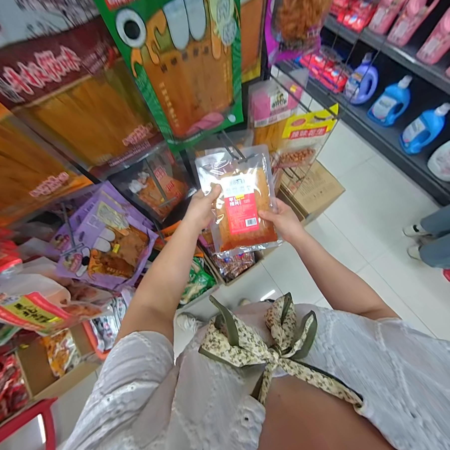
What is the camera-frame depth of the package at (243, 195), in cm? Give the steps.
Edges: (229, 148), (251, 251)
Physical span across the line of sight ≈ 26.3 cm
Span in the image = √((251 − 229)² + (251 − 148)²) = 105 px
Focal length ≈ 190 px
Depth = focal length × physical span ÷ span in the image = 190 × 26.3 ÷ 105 = 47.6 cm
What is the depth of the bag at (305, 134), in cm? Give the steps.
Edges: (337, 104), (273, 173)
Physical span across the line of sight ≈ 27.5 cm
Span in the image = √((337 − 273)² + (173 − 104)²) = 94 px
Depth = focal length × physical span ÷ span in the image = 190 × 27.5 ÷ 94 = 55.6 cm
